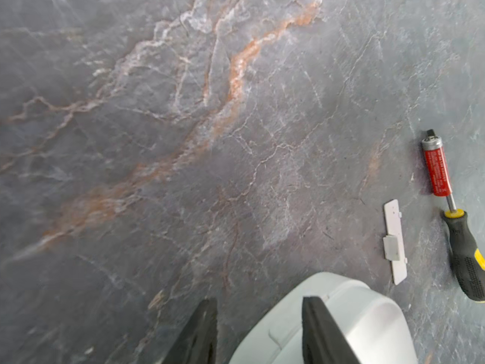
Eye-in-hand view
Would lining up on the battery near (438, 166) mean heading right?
yes
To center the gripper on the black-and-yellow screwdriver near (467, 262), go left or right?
For the black-and-yellow screwdriver near (467, 262), it's right.
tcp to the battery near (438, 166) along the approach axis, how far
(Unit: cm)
12.6 centimetres in the pointing direction.
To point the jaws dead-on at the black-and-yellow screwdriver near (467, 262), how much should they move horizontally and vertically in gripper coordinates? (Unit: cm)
The gripper should go 19.1 centimetres right and 8.0 centimetres down.
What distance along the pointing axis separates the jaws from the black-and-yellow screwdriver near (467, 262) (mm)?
Around 104 millimetres to go.
